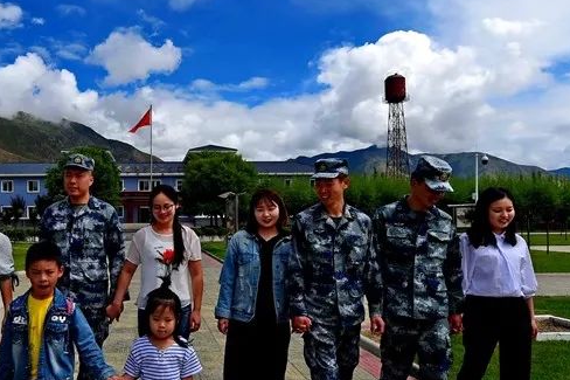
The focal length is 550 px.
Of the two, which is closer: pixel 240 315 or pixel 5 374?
pixel 5 374

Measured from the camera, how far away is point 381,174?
6712cm

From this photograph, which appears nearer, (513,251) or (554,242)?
(513,251)

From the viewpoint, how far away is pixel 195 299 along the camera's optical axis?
402 cm

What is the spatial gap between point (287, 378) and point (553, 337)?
4096 millimetres

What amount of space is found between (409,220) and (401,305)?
613 mm

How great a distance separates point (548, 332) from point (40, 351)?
7.82 m

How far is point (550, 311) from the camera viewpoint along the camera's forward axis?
11.1 meters

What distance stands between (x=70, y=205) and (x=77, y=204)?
8 centimetres

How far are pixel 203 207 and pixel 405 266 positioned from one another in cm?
4731

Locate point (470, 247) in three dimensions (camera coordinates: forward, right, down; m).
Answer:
(4.58, 1.33, 0.44)

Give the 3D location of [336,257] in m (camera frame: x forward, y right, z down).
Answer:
(4.01, 0.32, 0.48)

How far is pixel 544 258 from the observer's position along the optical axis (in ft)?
79.0

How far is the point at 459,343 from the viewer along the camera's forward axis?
322 inches

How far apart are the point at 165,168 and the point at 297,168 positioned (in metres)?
16.1

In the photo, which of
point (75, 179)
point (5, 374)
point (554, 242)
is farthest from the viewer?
point (554, 242)

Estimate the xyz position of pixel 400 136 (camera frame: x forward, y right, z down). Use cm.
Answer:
(7891, 1434, -699)

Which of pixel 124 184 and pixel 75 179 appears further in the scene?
pixel 124 184

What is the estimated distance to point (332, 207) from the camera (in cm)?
406

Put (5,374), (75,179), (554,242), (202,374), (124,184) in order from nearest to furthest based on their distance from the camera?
1. (5,374)
2. (75,179)
3. (202,374)
4. (554,242)
5. (124,184)

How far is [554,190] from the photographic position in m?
58.3

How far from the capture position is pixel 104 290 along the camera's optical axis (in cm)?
399

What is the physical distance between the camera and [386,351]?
444 centimetres
